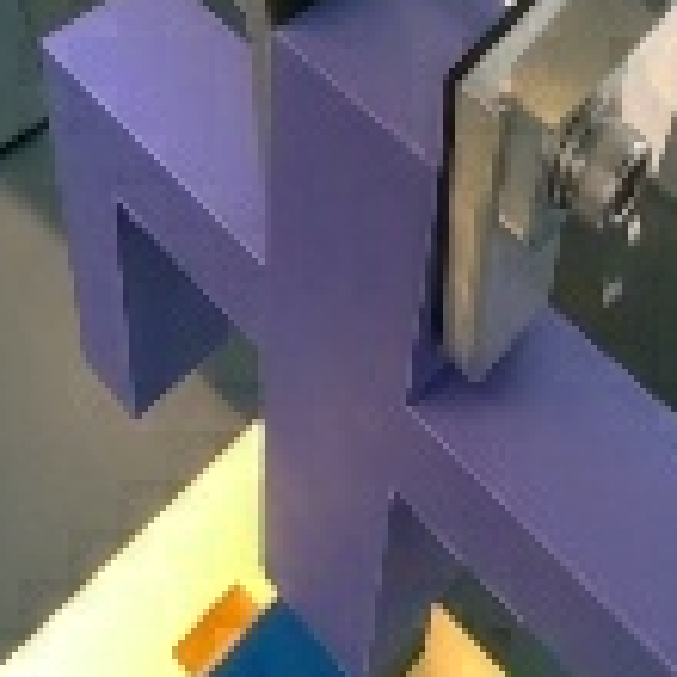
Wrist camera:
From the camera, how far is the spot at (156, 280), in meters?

About 0.206 meters from the camera.

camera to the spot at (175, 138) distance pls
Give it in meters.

Approximately 0.170 meters.

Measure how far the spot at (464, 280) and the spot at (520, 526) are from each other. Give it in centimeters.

It's about 2.7 centimeters.

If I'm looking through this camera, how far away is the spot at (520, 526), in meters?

About 0.131 meters from the camera.

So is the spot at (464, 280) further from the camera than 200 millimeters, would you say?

no

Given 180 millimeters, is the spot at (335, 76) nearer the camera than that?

yes

